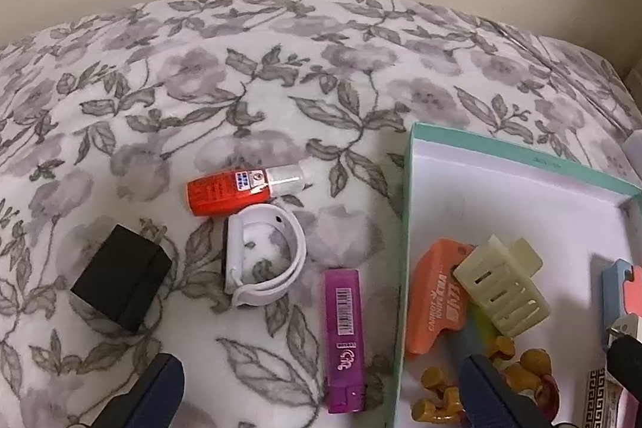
1. Would it be false to say the black charger is to the left of the red glue bottle seen at [231, 195] from the camera's view?
no
2. If the photo were rotated a quarter turn counterclockwise, would the black charger end up nearer the bottom or top?
bottom
3. Once the picture is given a quarter turn to the left, is the red glue bottle seen at [231, 195] positioned lower or higher than the purple lighter?
lower
4. If objects were handed over in order from the top of the image to the bottom, which of the black charger or the red glue bottle seen at [231, 195] would be handed over first?
the red glue bottle
5. Cropping slivers off the image's lower edge, which object is lost sooner, the black charger or the red glue bottle seen at [231, 195]?
the black charger
